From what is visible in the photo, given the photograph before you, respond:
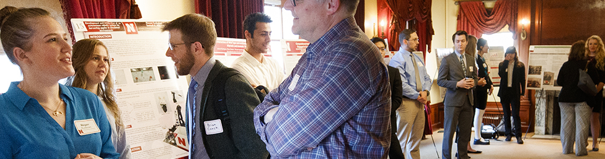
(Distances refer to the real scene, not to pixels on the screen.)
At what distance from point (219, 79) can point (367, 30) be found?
4.99 m

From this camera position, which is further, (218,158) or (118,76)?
(118,76)

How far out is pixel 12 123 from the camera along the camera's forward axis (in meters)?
1.40

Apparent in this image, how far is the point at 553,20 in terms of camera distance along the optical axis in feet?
26.9

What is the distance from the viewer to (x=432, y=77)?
332 inches

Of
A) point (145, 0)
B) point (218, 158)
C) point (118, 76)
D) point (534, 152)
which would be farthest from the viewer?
point (534, 152)

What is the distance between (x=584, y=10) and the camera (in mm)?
7960

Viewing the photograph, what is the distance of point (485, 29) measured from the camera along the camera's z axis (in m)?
8.93

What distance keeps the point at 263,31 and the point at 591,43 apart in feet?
15.1

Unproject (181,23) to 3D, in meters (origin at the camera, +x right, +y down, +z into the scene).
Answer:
(-0.48, -0.22, 2.04)

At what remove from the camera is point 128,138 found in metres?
3.15

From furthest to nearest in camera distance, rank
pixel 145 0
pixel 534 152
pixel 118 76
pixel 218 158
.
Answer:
pixel 534 152 → pixel 145 0 → pixel 118 76 → pixel 218 158

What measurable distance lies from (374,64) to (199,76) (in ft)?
3.19

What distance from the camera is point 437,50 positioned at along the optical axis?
313 inches

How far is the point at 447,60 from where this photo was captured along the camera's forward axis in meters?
5.12

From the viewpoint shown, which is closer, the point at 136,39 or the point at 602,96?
the point at 136,39

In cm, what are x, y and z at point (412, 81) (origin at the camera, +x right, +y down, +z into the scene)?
(112, 2, 493)

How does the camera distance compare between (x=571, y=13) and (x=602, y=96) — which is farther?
(x=571, y=13)

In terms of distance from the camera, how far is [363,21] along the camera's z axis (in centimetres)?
661

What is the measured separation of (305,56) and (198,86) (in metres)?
0.84

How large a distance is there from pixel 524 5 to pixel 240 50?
20.3 feet

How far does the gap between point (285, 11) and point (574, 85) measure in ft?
11.7

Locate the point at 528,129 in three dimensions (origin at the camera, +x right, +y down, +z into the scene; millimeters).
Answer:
(3714, 822, 7911)
